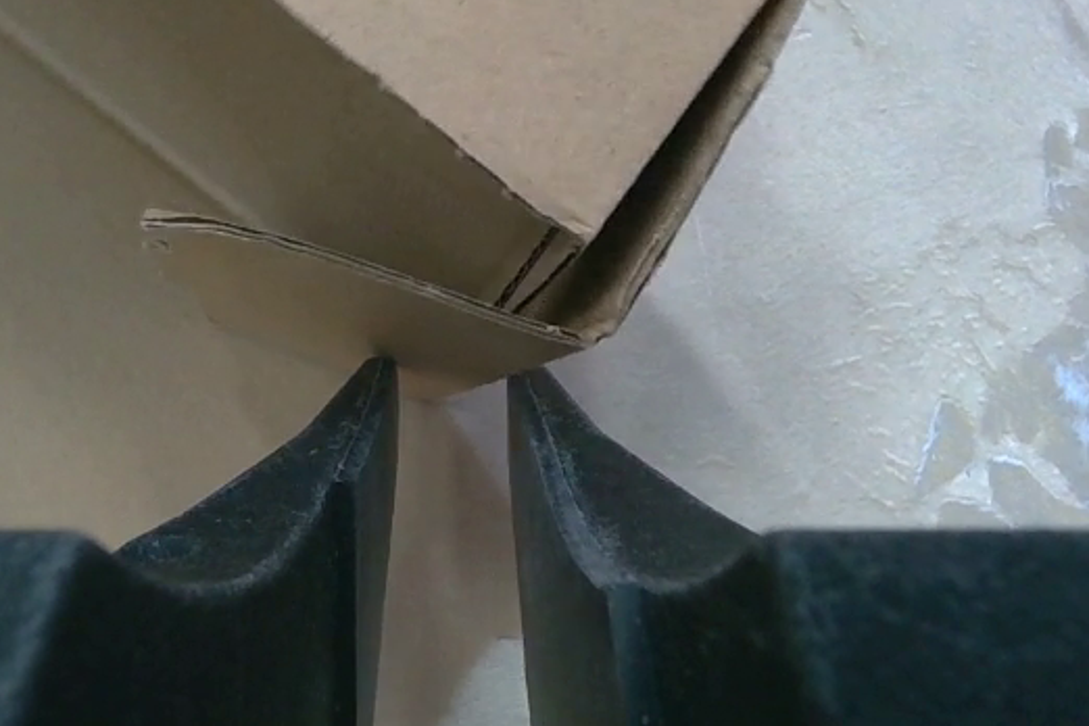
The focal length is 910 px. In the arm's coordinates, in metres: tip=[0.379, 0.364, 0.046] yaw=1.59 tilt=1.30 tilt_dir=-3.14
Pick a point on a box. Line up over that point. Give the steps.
Box: pixel (414, 11)
Spot straight below the gripper: (449, 374)
Offset right in the image: about -0.007 m
Offset up in the image: about 0.023 m
Image right, in the arm's axes = (cos(yaw), sin(yaw)) = (cos(1.59), sin(1.59)) = (-0.019, 1.000)
Image up, in the arm's axes = (-sin(yaw), cos(yaw)) = (-1.000, -0.019)
Move = offset right * image right + offset up * image up = -0.007 * (-0.019, 1.000) + 0.023 * (-1.000, -0.019) = (-0.023, -0.007) m
Goal = tip + move = (0.379, 0.364) + (-0.023, -0.007) = (0.356, 0.357) m
Distance to move = sqrt((-0.023)^2 + (-0.007)^2) = 0.024 m
Lined up already (within 0.02 m)? 0.024 >= 0.02, so no
